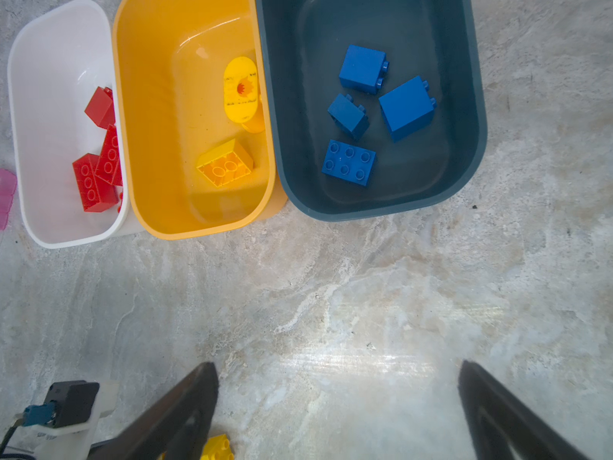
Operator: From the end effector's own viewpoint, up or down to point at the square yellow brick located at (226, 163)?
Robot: up
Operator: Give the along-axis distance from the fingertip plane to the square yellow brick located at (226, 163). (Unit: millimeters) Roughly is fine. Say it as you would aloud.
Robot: two hundred thirteen millimetres
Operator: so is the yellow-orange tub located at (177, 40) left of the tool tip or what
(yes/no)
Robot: yes
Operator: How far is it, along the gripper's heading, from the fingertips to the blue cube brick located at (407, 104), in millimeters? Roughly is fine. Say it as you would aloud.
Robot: one hundred eighty-five millimetres
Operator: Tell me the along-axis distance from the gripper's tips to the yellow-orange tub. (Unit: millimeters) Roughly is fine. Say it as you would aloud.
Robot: three hundred eleven millimetres
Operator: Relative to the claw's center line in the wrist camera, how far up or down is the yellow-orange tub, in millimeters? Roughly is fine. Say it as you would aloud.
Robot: one hundred thirty-nine millimetres up
